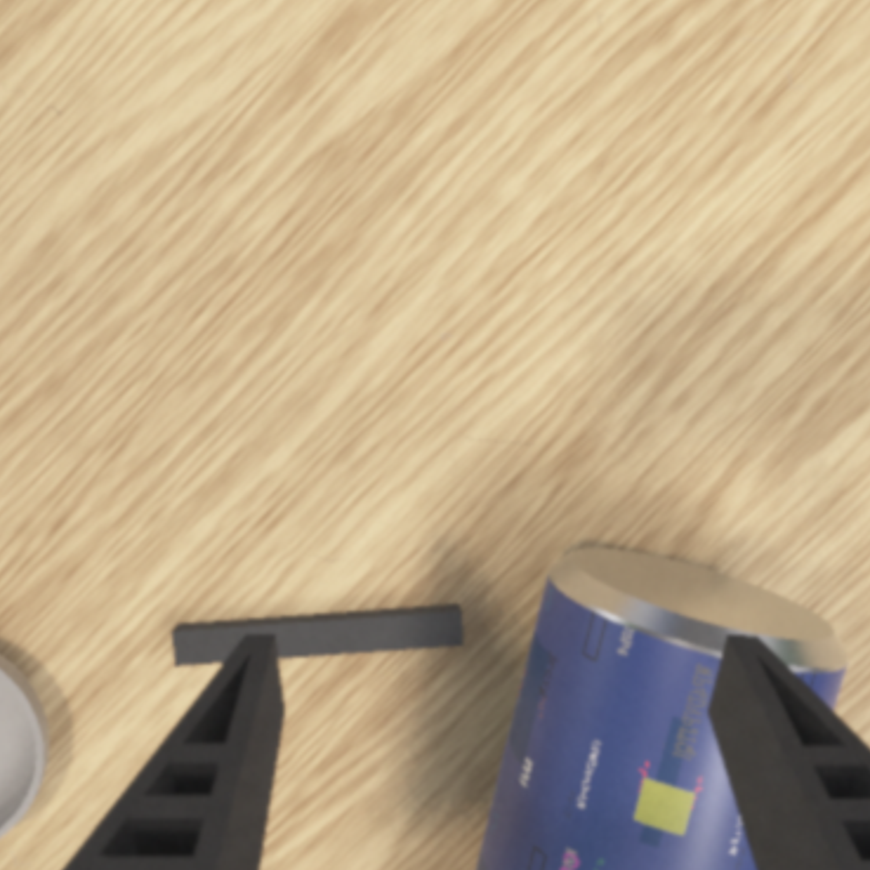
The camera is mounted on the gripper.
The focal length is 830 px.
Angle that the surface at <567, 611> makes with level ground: 72°
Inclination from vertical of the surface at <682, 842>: 83°
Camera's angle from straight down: 8°
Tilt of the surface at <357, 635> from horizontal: 0°
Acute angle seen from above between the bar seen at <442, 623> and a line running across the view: 3°
